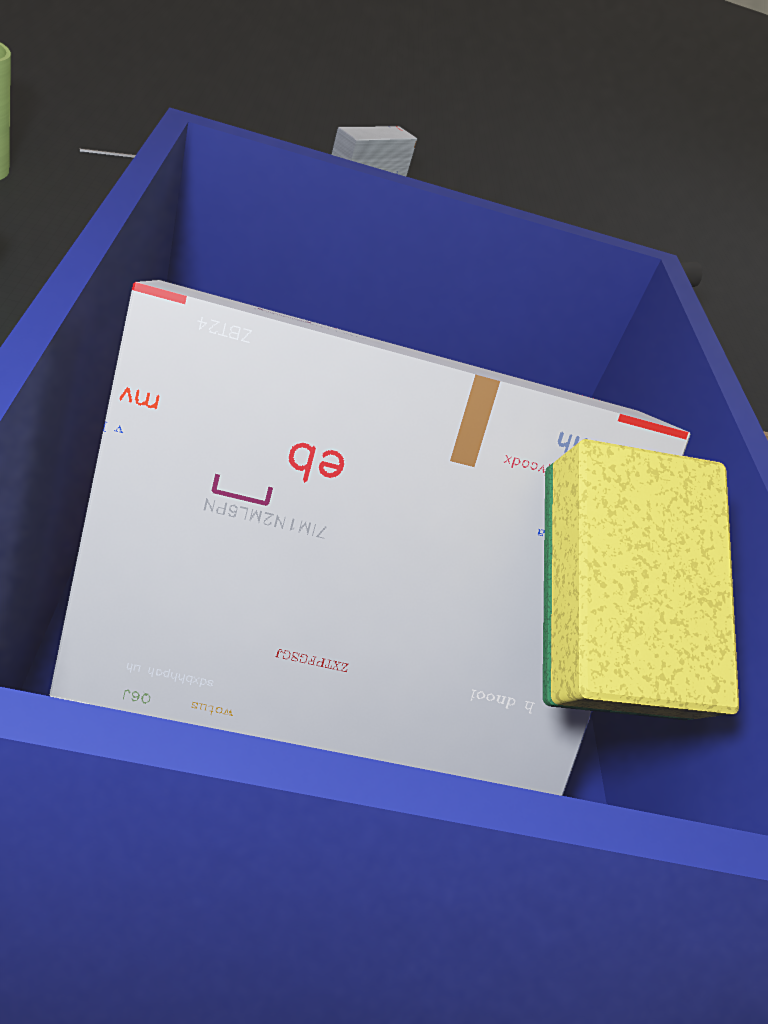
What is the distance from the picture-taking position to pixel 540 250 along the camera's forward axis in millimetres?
528

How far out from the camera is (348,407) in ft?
1.090

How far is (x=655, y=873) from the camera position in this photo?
8.81 inches

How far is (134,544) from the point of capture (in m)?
0.338

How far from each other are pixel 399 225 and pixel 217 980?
0.396m

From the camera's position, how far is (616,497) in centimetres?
31.3

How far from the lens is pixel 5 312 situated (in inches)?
23.97

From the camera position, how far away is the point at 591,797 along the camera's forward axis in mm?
439

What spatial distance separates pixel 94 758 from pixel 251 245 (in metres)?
0.392

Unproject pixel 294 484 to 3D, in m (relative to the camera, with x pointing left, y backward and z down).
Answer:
(0.033, -0.338, -0.010)

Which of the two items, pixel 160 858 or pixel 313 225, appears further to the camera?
pixel 313 225

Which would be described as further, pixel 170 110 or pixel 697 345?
pixel 170 110

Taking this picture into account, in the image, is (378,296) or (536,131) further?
(536,131)

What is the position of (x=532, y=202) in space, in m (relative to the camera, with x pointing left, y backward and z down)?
(-0.170, -1.049, -0.354)

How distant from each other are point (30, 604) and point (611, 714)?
27.7 cm

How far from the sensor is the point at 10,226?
2.275 feet

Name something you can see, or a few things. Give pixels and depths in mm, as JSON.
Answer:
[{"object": "sponge", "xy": [638, 584], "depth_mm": 305}]

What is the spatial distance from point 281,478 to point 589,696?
13.3 centimetres
